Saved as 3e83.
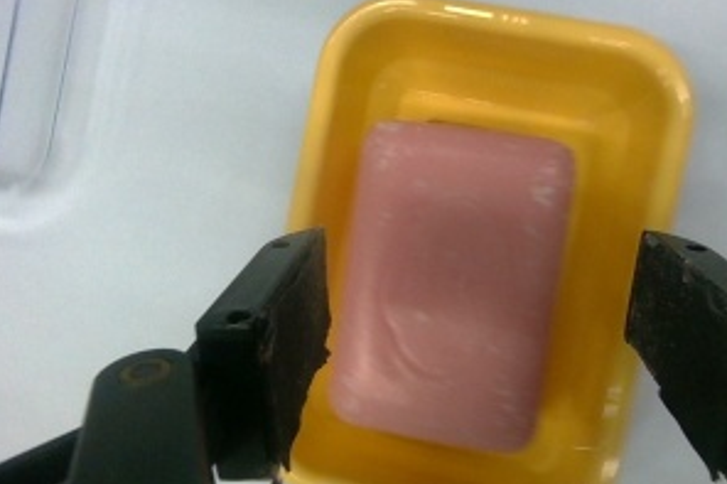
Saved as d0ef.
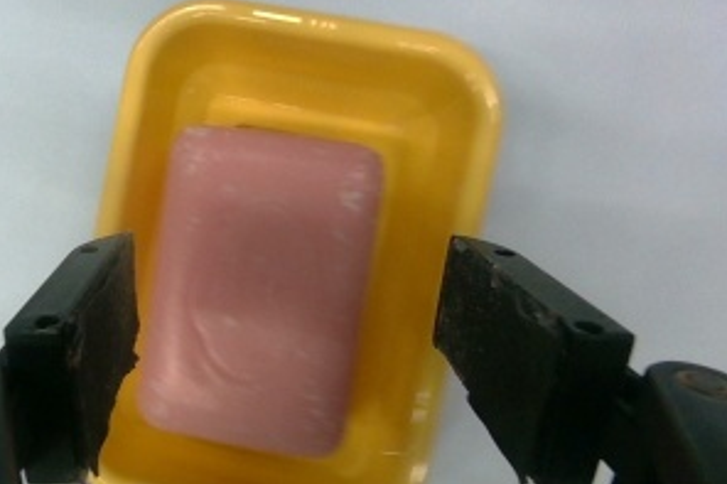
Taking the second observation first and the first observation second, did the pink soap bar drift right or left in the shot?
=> right
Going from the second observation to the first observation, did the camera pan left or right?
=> left
